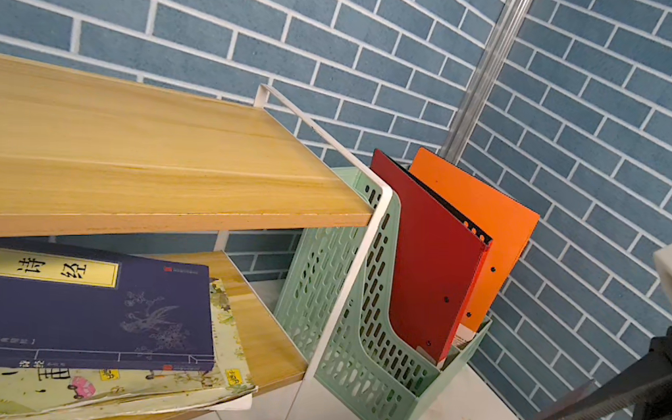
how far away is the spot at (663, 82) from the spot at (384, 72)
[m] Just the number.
0.45
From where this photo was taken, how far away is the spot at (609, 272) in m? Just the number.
0.66
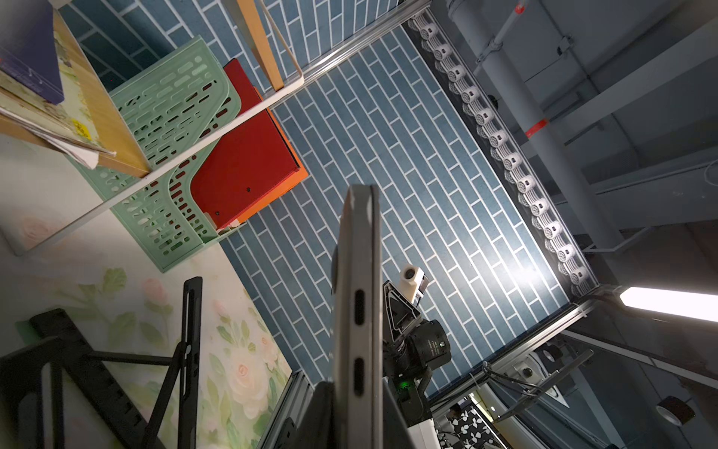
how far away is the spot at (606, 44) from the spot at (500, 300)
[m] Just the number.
1.85
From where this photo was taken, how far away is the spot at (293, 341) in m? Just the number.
0.77
